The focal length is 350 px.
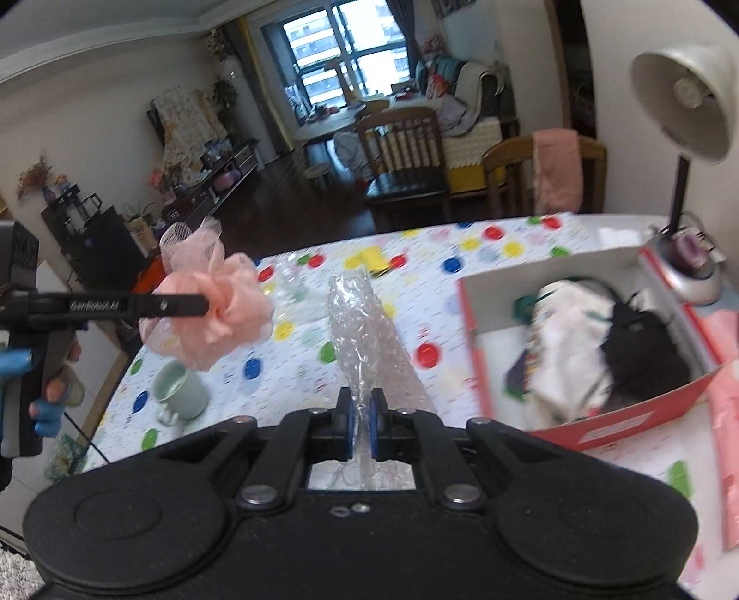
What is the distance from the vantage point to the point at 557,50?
1.255 metres

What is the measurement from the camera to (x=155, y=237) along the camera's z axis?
2502 millimetres

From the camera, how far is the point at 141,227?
89.57 inches

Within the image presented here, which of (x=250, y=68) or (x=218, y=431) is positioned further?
(x=250, y=68)

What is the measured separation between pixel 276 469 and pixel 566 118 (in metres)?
2.271

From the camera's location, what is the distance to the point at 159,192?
2.757m

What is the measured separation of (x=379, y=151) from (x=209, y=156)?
2648 millimetres

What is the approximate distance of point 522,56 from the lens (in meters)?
1.343

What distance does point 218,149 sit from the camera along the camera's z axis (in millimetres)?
3523

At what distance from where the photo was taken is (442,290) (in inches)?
21.58

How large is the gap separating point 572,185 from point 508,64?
1123mm

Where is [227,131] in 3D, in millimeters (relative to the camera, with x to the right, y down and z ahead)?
(-1719, -2315, 3688)

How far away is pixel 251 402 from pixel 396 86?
448.4 centimetres

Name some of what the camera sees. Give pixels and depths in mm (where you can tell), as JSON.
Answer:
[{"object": "pale green mug", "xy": [178, 390], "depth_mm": 457}, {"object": "polka-dot cloth", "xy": [443, 286], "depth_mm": 555}, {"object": "grey desk lamp", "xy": [683, 93]}, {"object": "red-and-white box", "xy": [633, 415], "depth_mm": 235}]

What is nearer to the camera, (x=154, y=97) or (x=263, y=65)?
(x=154, y=97)

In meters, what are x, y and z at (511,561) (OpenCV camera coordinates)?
(0.024, 0.040, 0.041)

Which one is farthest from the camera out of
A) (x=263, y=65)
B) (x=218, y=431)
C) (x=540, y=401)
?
(x=263, y=65)

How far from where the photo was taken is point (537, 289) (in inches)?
15.88
